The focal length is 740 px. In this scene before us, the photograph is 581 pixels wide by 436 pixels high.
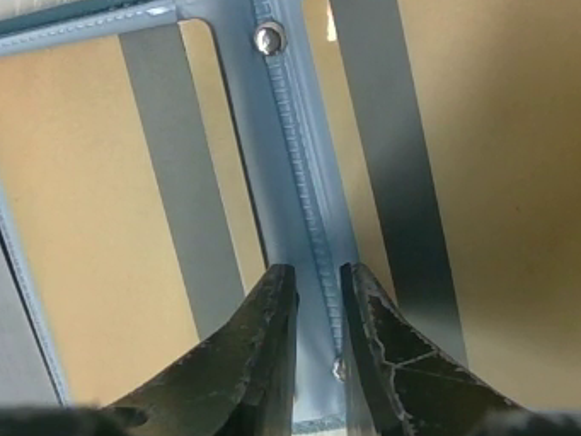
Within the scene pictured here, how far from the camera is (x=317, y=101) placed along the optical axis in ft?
0.457

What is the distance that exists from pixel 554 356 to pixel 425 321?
0.085 ft

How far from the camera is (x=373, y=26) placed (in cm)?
13.2

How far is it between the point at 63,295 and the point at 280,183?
2.17 inches

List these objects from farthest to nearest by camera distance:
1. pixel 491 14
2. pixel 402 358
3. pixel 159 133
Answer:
pixel 159 133, pixel 491 14, pixel 402 358

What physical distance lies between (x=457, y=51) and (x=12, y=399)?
0.410 ft

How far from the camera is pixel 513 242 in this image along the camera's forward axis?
0.450 feet

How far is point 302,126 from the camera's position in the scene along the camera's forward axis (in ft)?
0.465

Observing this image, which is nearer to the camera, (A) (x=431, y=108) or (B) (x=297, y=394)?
(A) (x=431, y=108)

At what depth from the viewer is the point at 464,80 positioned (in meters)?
0.131

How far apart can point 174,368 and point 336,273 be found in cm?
6.1

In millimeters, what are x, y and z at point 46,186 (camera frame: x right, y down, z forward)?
(-50, -7, 155)

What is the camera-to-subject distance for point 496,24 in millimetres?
126

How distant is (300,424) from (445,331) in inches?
1.70

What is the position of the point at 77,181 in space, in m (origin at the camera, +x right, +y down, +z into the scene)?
(-0.043, -0.008, 0.153)

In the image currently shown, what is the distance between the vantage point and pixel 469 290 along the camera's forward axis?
143mm

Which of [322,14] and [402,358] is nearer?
[402,358]

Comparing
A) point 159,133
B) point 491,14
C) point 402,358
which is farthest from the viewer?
point 159,133

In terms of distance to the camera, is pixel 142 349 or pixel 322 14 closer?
pixel 322 14

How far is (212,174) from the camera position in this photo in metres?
0.146

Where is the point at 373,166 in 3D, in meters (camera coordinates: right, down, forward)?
(0.016, -0.010, 0.140)

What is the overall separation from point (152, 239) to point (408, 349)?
0.072m

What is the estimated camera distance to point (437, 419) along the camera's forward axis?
2.92 inches
